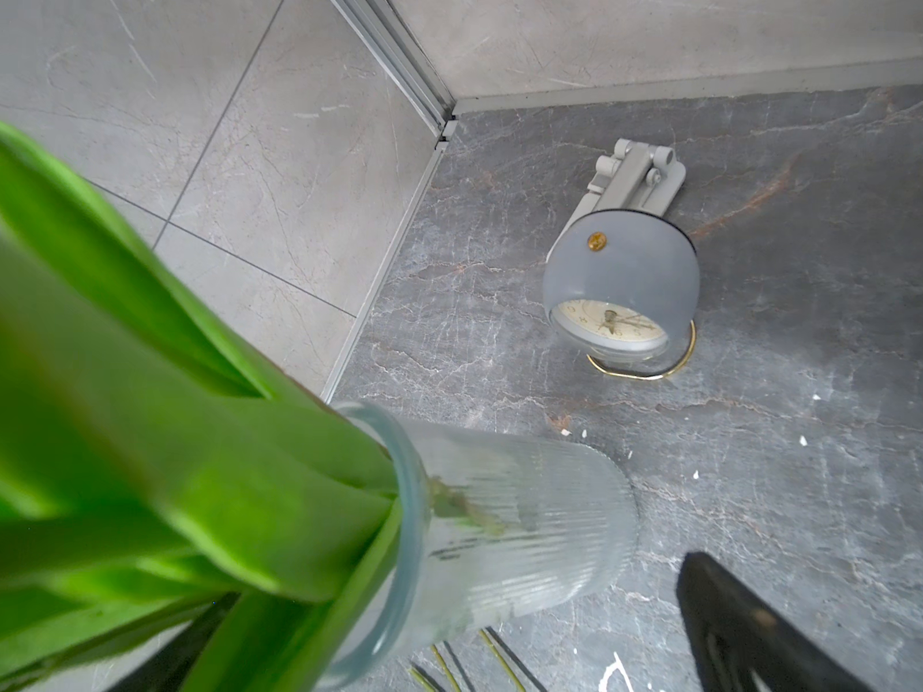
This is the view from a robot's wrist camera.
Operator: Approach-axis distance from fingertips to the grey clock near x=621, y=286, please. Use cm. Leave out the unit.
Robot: 12
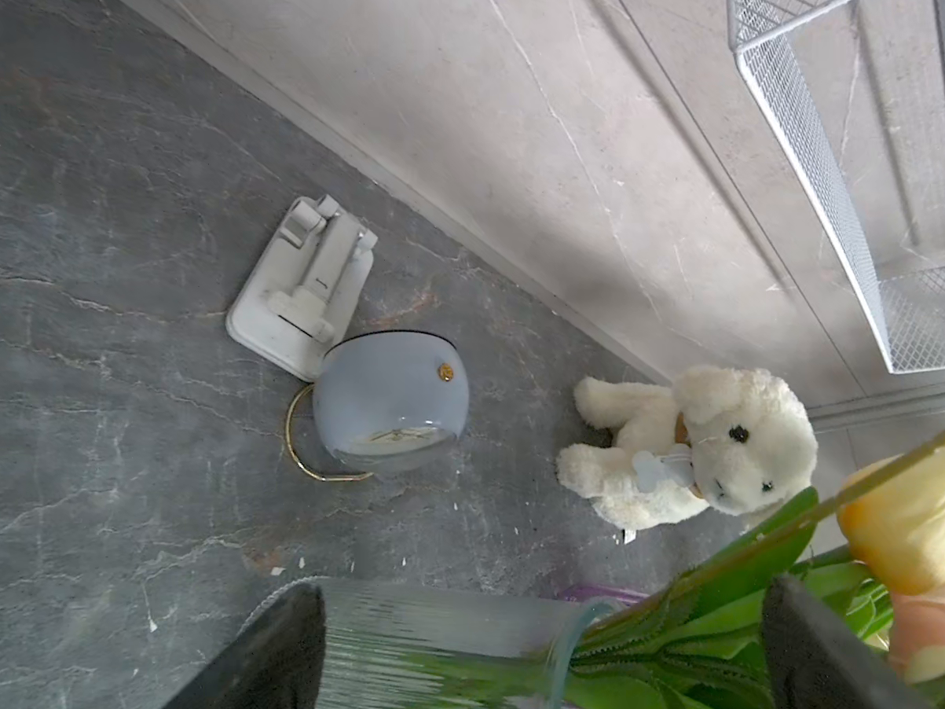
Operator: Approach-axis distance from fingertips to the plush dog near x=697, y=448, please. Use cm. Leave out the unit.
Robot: 30
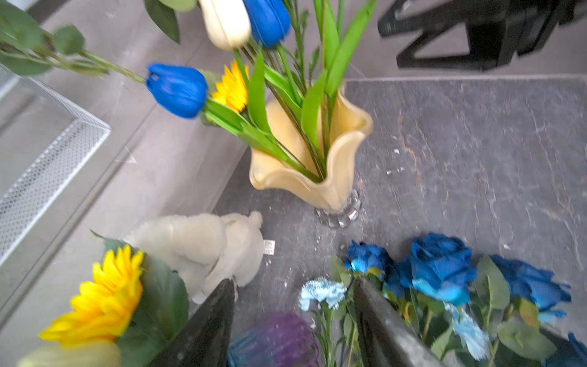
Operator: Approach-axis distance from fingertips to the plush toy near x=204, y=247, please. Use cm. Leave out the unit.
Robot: 14
